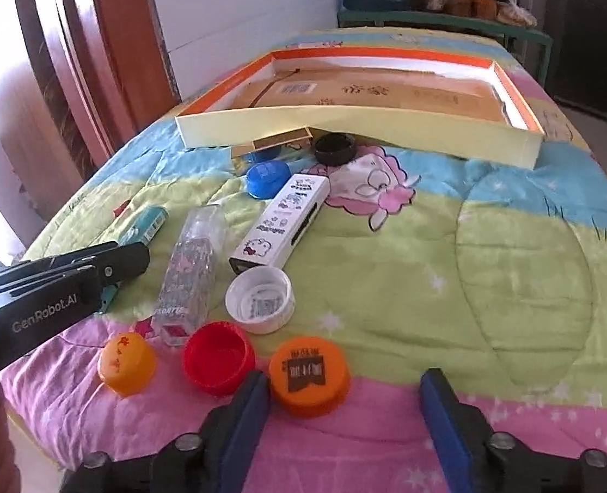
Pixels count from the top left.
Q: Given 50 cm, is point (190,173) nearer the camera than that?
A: Yes.
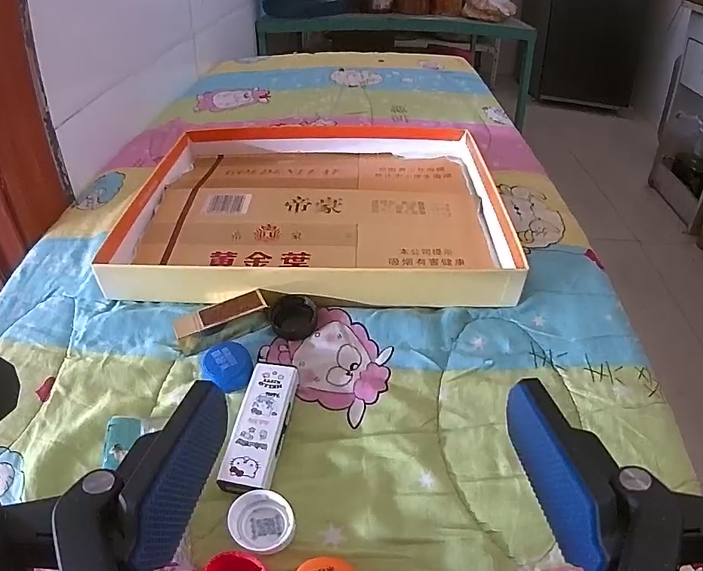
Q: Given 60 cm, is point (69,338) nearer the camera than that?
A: Yes.
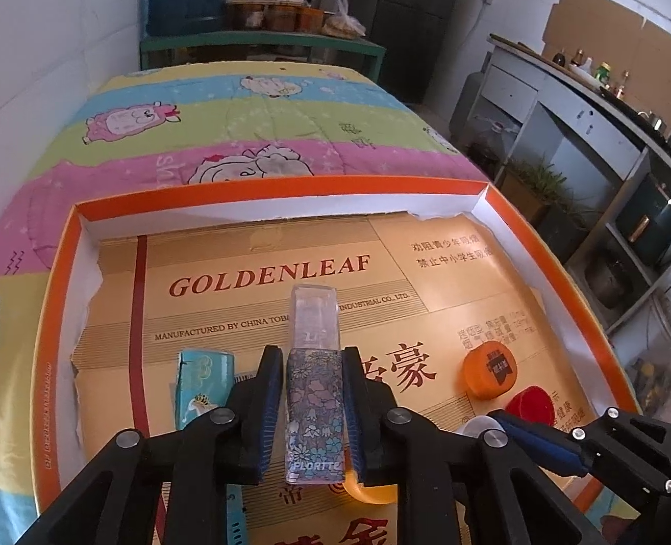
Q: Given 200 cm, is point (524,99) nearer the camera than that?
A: Yes.
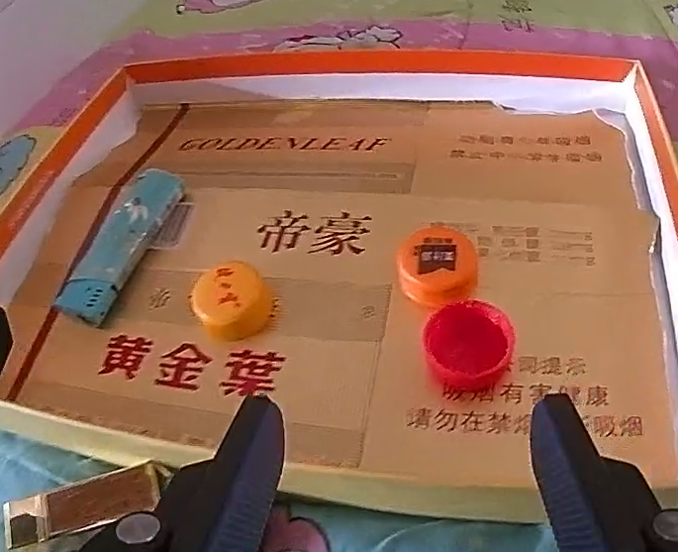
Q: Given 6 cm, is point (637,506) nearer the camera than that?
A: No.
